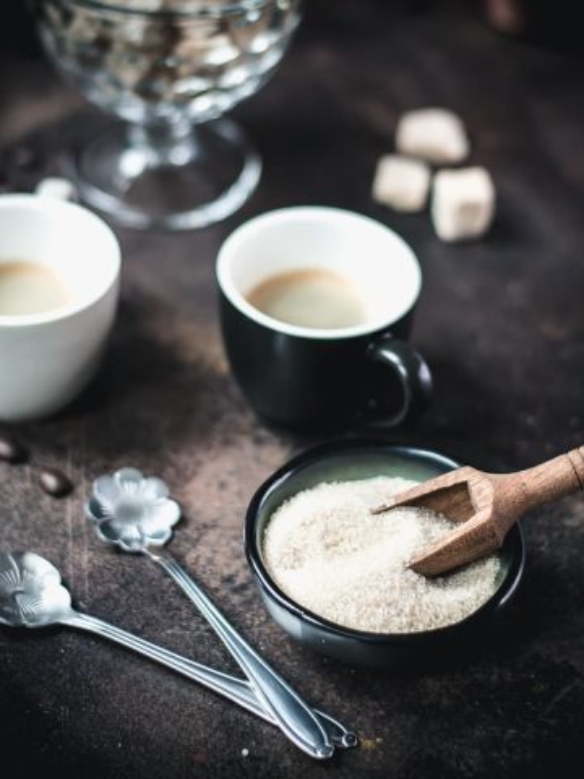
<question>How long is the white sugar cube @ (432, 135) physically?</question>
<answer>28 millimetres.</answer>
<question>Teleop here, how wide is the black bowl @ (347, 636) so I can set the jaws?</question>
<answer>71 millimetres.</answer>
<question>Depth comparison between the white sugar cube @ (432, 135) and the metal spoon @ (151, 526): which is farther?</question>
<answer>The white sugar cube.</answer>
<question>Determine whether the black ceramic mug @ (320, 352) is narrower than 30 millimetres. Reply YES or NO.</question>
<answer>NO.</answer>
